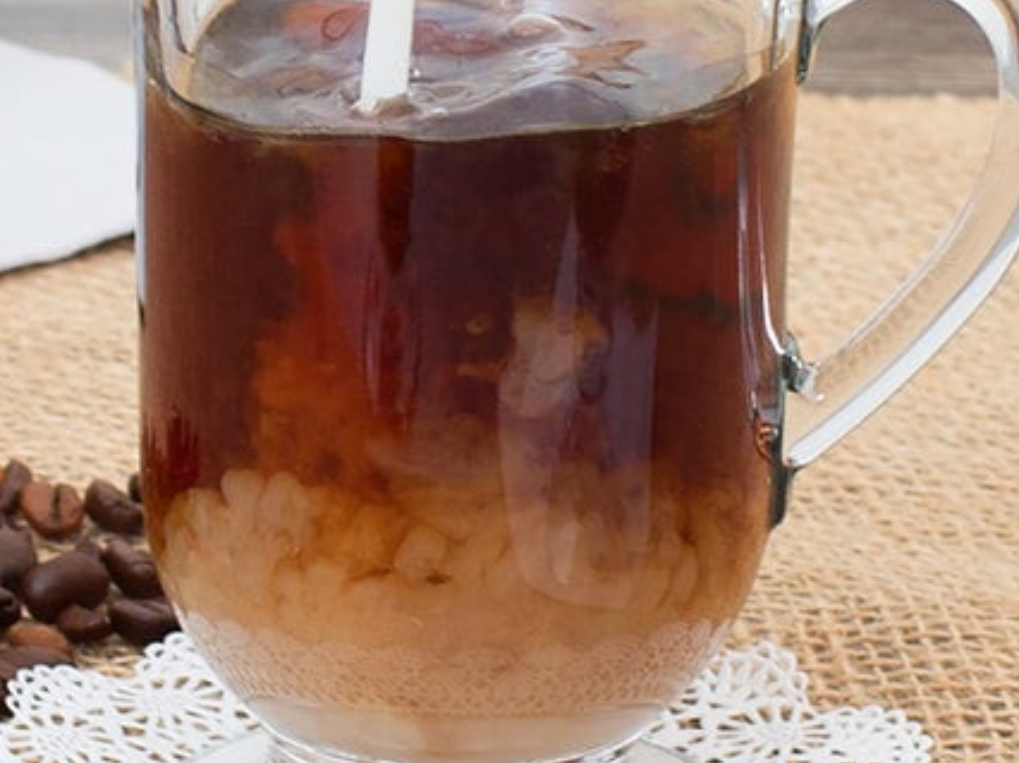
I'm about to grab the coffee bean at (65, 584). How wide is it (inches)? Answer in JSON. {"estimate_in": 0.3}
Report the longest visible dimension of the coffee bean at (65, 584). Use inches. Answer in JSON. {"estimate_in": 0.5}
Looking at this photo, what's the depth of the coffee bean at (65, 584) (inches)? Answer in JSON. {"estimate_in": 26.5}
How far off is the layered coffee drink at (465, 355) from whoever took this picture (inches)? Answer in JSON. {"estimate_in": 22.8}
